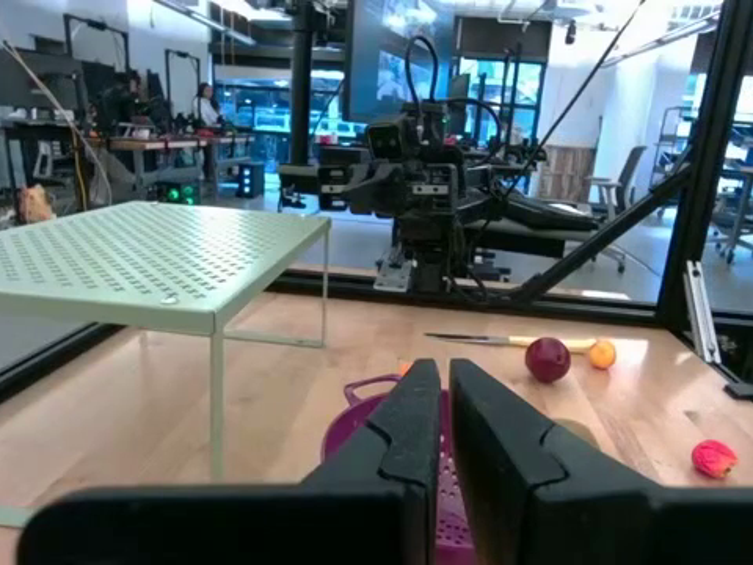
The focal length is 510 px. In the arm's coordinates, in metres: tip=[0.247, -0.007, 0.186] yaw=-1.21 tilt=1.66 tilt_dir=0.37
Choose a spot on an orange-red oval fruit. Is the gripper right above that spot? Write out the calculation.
Orange-red oval fruit: pixel (714, 460)
Spot straight below the gripper: below the image
Offset right in the image ≈ 0.261 m
Offset up in the image ≈ 0.258 m
Image right, in the arm's axes = (cos(yaw), sin(yaw)) = (cos(-1.21), sin(-1.21)) = (0.353, -0.936)
Image up, in the arm's axes = (-sin(yaw), cos(yaw)) = (0.936, 0.353)
Move = offset right × image right + offset up × image up = 0.261 × (0.353, -0.936) + 0.258 × (0.936, 0.353) = (0.334, -0.153) m
New position = tip + move = (0.247, -0.007) + (0.334, -0.153) = (0.581, -0.160) m
Distance to move = √(0.334² + (-0.153)²) = 0.367 m
Lined up (within 0.02 m)? 0.367 ≥ 0.02, so no
